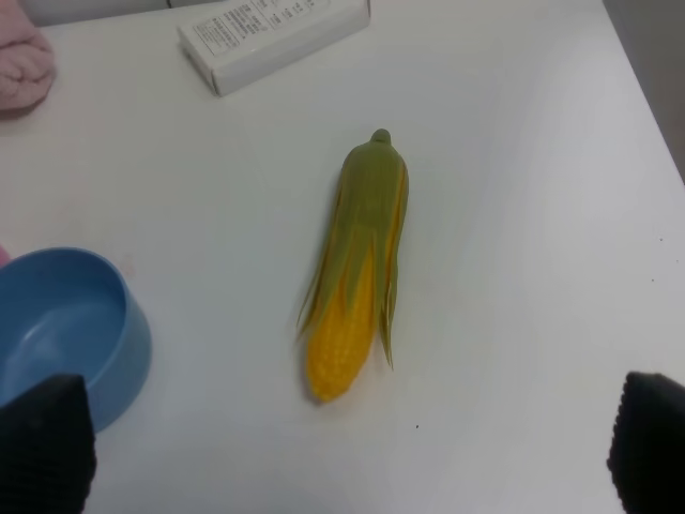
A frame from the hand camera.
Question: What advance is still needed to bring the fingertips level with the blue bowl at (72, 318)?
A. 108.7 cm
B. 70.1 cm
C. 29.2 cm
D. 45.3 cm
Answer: C. 29.2 cm

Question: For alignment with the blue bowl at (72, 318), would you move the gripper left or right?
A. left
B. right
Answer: A. left

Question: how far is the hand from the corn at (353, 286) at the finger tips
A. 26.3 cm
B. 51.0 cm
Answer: A. 26.3 cm

